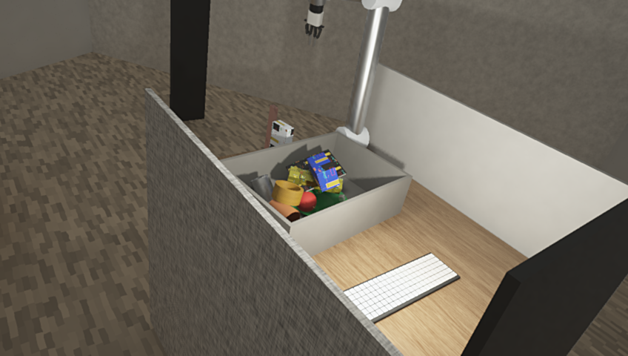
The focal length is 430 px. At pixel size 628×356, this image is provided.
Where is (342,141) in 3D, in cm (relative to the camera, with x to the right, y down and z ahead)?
(11.9, -15.3, 179.5)

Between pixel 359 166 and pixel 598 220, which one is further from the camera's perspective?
pixel 359 166

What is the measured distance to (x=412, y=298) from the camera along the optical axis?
4.172 ft

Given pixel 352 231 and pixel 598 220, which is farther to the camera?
pixel 352 231

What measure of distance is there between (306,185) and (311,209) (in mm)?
95

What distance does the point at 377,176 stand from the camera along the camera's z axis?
1.703 meters

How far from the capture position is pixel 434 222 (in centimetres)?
166.9

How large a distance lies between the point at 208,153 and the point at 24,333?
1.442 meters

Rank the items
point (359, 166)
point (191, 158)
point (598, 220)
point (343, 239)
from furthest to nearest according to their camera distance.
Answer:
point (359, 166) → point (343, 239) → point (191, 158) → point (598, 220)

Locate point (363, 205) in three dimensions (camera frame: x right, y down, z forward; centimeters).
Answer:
(16.8, 9.1, 144.1)

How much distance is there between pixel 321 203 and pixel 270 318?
0.643 metres

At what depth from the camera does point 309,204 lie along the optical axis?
4.933 feet

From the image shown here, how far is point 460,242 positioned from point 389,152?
24.23 inches

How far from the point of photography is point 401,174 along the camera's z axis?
1.613 m

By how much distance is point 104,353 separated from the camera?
1.889 metres

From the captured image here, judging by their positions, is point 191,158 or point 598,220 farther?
point 191,158

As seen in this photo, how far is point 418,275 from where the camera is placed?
135.9 cm

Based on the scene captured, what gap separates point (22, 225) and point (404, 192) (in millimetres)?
2193

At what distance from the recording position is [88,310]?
2.059 meters

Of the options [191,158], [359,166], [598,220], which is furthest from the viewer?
[359,166]

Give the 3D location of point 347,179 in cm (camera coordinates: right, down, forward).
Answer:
(14.3, 0.5, 182.7)

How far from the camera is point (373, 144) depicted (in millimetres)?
2123

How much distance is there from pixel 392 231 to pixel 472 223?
1.228 feet
